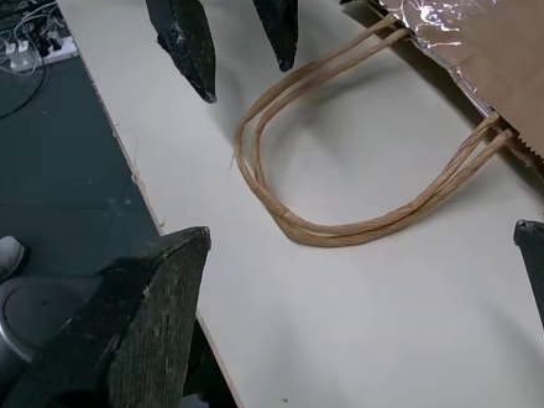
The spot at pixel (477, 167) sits 0.18 m from the camera.
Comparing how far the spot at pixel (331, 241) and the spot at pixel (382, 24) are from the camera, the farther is the spot at pixel (382, 24).
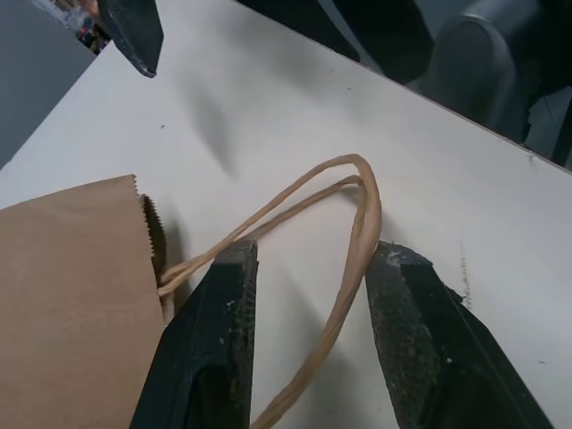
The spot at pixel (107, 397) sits 0.12 m from the camera.
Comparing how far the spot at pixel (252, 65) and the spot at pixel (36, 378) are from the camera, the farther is the spot at pixel (252, 65).
